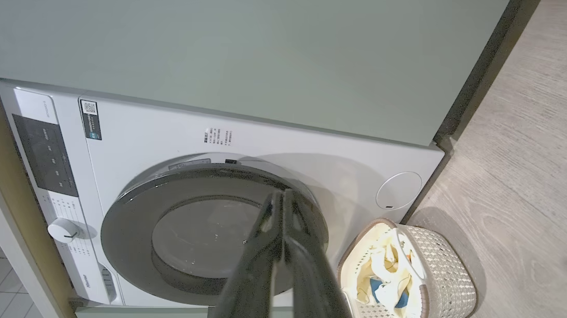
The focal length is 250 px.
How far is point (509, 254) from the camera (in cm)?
40.1
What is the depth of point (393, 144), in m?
0.49
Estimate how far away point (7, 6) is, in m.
0.29
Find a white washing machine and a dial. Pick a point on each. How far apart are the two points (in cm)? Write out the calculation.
White washing machine: pixel (156, 173), depth: about 45.4 cm
Dial: pixel (64, 230), depth: about 49.5 cm
Gap across the image: about 24.0 cm
Depth gap = 49.5 - 45.4 = 4.1 cm
Straight-line distance = sqrt(gap across the image^2 + depth gap^2) = sqrt(24.0^2 + 4.1^2) = 24.3 cm
